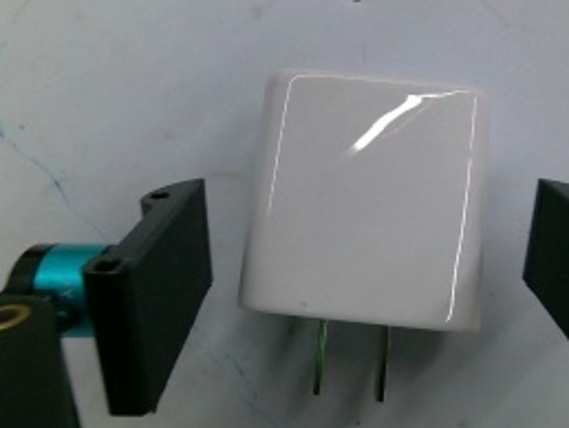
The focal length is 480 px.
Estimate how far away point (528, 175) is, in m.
0.119
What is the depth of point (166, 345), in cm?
7.7
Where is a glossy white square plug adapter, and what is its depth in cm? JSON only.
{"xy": [362, 250], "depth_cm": 9.3}
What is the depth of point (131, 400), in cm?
7.0
